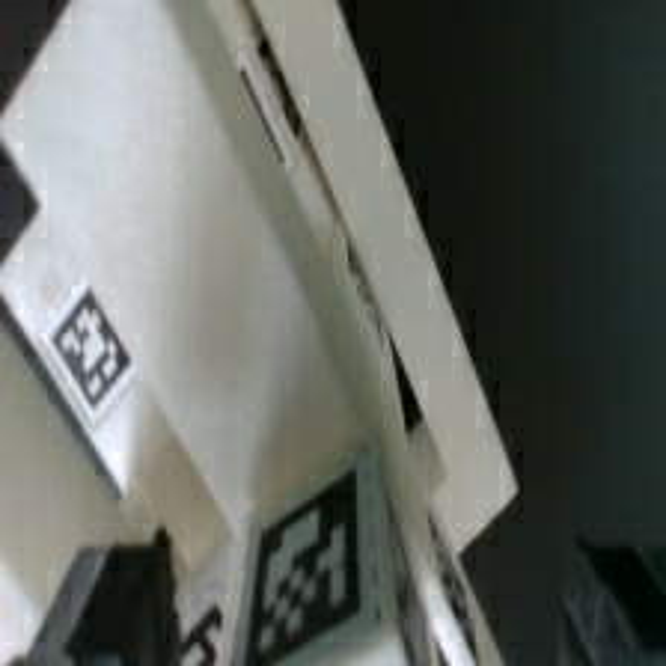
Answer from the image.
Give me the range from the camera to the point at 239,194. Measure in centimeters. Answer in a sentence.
The point at 239,194 appears at a camera distance of 8.4 centimeters.

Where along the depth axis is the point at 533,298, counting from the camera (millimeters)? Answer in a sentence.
Seen from the camera, the point at 533,298 lies at a depth of 194 millimeters.

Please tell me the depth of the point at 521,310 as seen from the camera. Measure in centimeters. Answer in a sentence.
The range from the camera to the point at 521,310 is 19.5 centimeters.

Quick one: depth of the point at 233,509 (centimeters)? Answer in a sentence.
The point at 233,509 appears at a camera distance of 9.9 centimeters.

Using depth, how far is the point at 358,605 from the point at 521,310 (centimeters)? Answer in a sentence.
The direct distance between the point at 358,605 and the point at 521,310 works out to 14.7 centimeters.

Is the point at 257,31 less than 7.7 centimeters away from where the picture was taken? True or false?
False.

